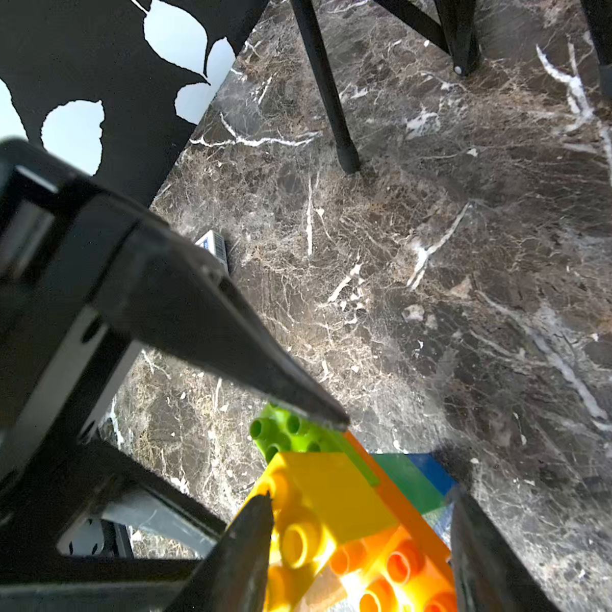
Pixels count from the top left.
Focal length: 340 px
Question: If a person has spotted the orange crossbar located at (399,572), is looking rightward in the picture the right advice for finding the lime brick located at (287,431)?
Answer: No

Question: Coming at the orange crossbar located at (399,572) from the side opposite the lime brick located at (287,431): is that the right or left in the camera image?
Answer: Right

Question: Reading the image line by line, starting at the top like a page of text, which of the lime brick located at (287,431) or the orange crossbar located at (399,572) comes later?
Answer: The orange crossbar

